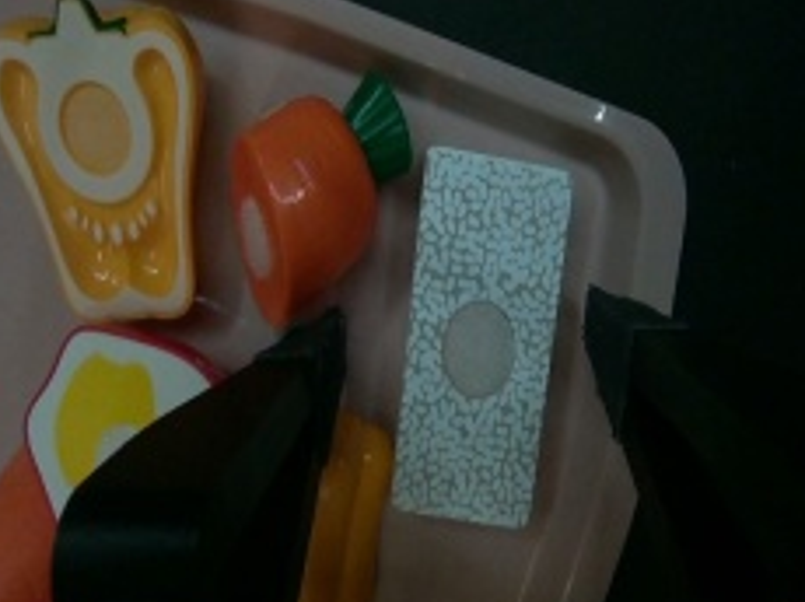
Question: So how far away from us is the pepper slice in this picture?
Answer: 5.4 inches

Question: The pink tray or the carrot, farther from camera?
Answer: the pink tray

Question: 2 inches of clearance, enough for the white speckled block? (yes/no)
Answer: yes

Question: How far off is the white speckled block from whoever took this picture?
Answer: 5.7 inches

